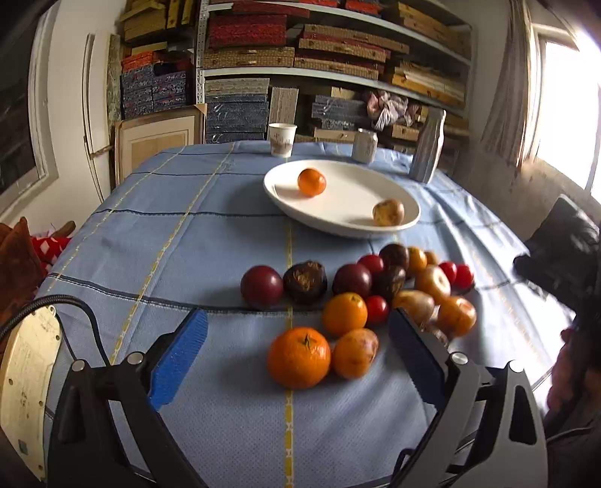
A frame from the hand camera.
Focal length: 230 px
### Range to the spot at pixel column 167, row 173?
17.3 in or so.

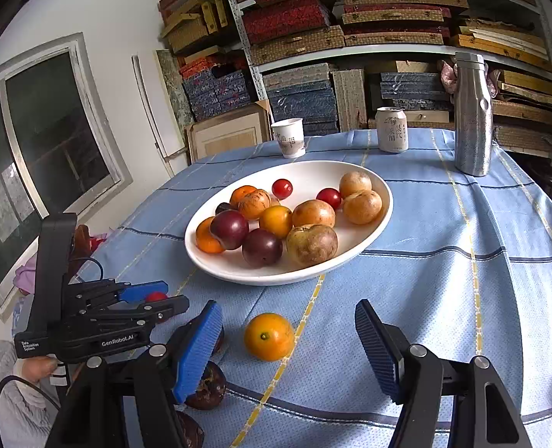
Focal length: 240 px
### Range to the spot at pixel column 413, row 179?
12.7 in or so.

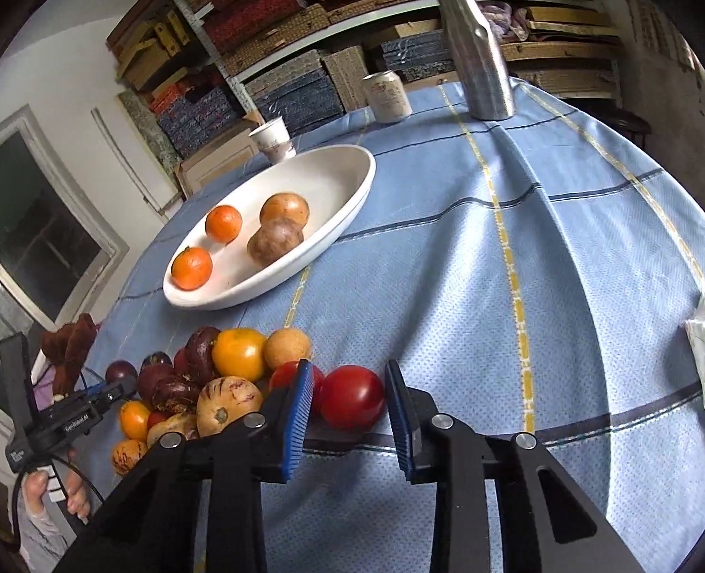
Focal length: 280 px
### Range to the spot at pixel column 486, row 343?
5.0 in or so.

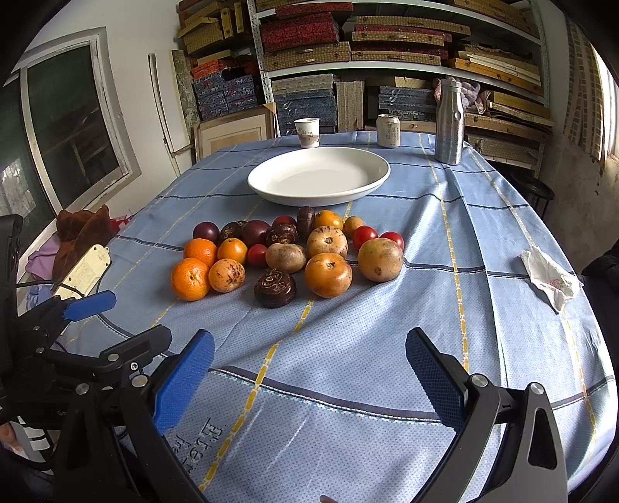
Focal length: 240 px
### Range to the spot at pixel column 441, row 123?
16.6 in or so.

